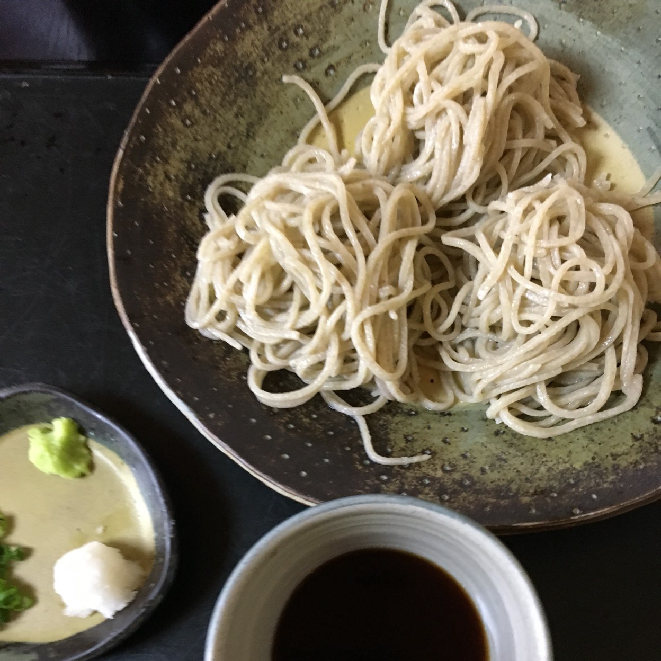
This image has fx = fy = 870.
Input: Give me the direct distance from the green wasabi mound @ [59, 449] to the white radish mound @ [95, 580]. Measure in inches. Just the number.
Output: 1.6
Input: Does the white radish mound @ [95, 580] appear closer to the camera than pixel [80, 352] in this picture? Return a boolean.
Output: True
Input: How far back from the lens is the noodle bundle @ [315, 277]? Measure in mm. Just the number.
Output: 263
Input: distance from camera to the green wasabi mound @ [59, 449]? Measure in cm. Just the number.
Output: 25.8
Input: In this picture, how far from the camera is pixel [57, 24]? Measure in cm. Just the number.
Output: 32.1
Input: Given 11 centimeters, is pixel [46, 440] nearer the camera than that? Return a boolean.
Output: False
